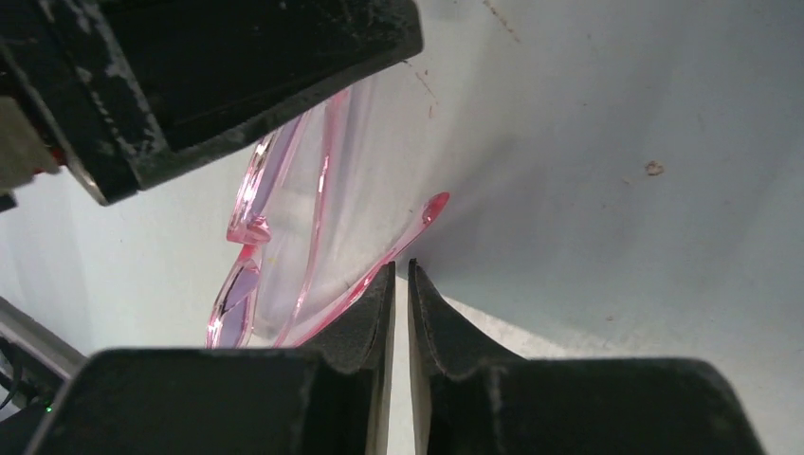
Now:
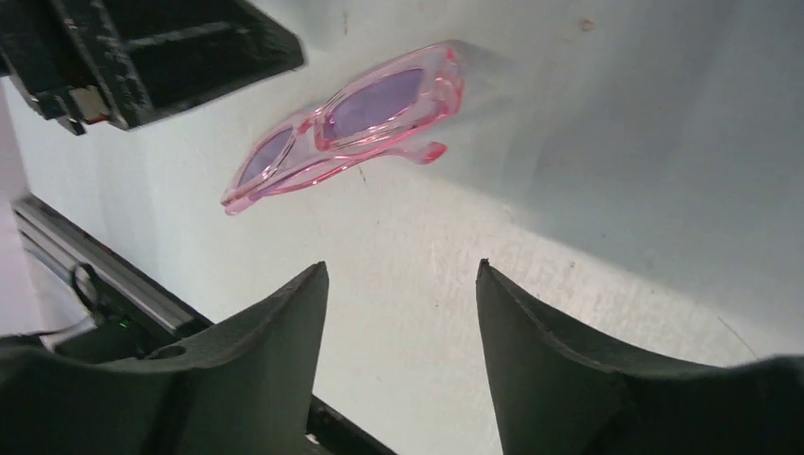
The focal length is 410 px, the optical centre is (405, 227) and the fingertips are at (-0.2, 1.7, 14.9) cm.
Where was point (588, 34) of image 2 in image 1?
[651, 178]
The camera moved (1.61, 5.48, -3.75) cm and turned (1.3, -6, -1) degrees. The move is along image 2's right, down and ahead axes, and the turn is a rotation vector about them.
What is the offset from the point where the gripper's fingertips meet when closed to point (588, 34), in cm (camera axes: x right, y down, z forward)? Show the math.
In image 1: (651, 178)
Lens distortion: small
Without the rotation = (651, 178) rotated by (-1.3, 6, 1) degrees = (714, 189)
Shift in y = 189 - 34 = 155 px
Pixels from centre = 189 - 227 = -38 px
Depth = (focal length × move down - pixels from centre × move ahead) / shift = (410 × 5.48 - (-38) × (-3.75)) / 155 = (2246.8 - 142.5) / 155 = 2104.3 / 155 = 13.6 cm
Right of the camera = (x - centre x) × depth / focal length = (588 - 405) × 13.6 / 410 = 6.1 cm
Down from the camera = (y - centre y) × depth / focal length = (34 - 227) × 13.6 / 410 = -6.4 cm
Offset = (right, down, depth) - fingertips = (6.1, -6.4, 13.6) - (-0.2, 1.7, 14.9) = (6.3, -8.1, -1.3) cm
If I closed now, would that point be between the fingertips? no
